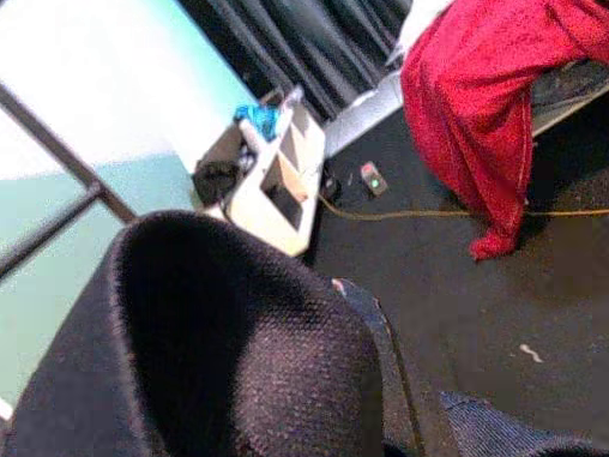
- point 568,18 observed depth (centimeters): 107.7
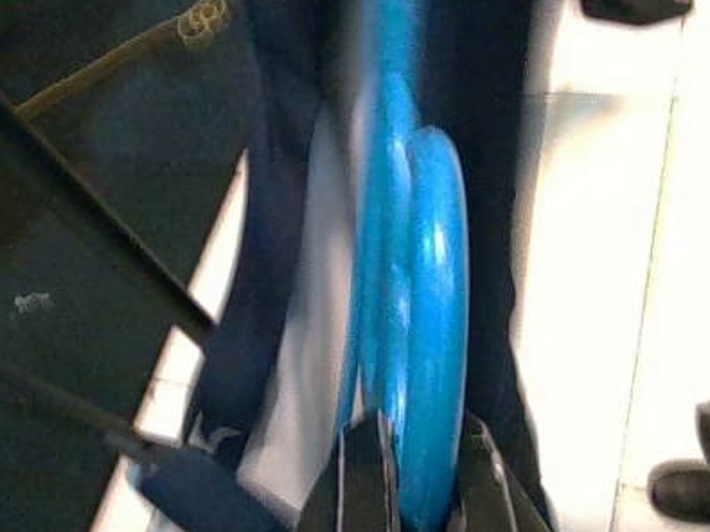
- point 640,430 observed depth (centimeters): 84.6
